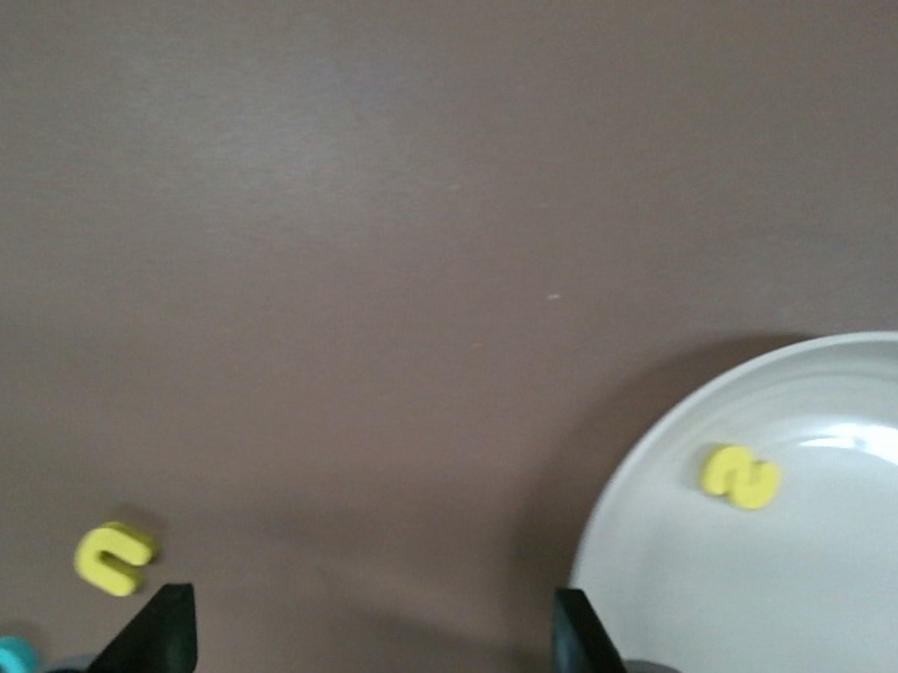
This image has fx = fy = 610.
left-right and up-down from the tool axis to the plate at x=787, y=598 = 14.9 cm right / 2.9 cm down
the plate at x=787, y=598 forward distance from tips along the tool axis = 5.7 cm
